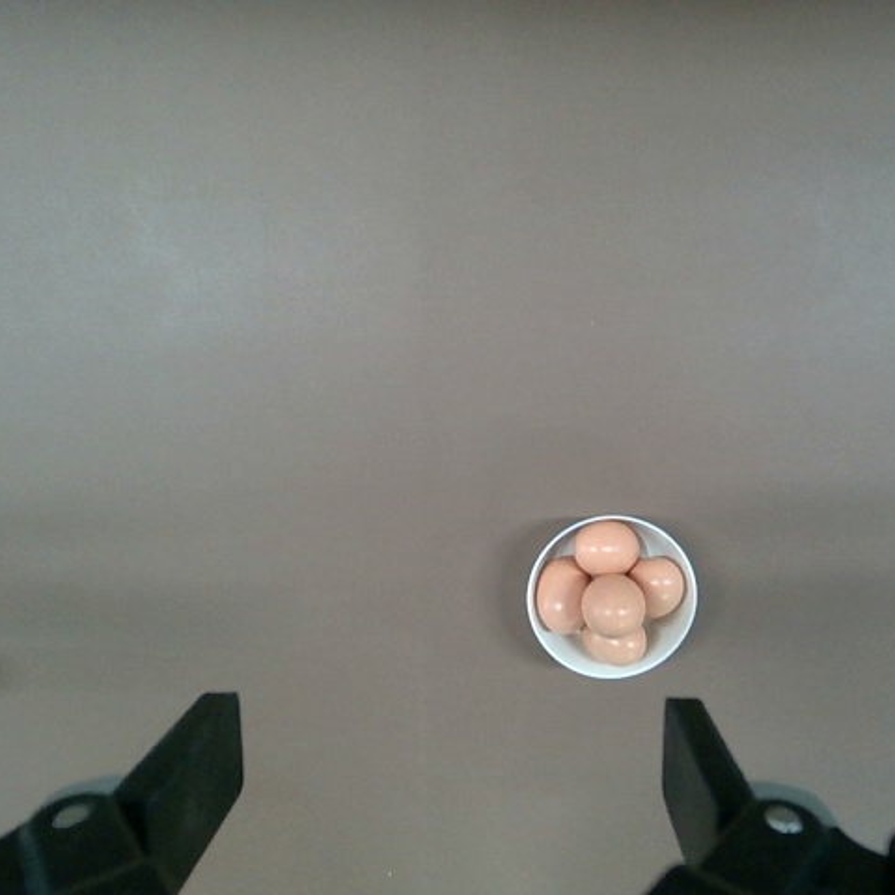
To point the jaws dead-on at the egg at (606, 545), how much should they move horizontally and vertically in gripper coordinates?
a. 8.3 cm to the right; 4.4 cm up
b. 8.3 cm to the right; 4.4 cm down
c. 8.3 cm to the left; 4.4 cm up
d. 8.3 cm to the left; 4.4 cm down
b
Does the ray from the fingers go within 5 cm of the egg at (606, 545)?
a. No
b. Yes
a
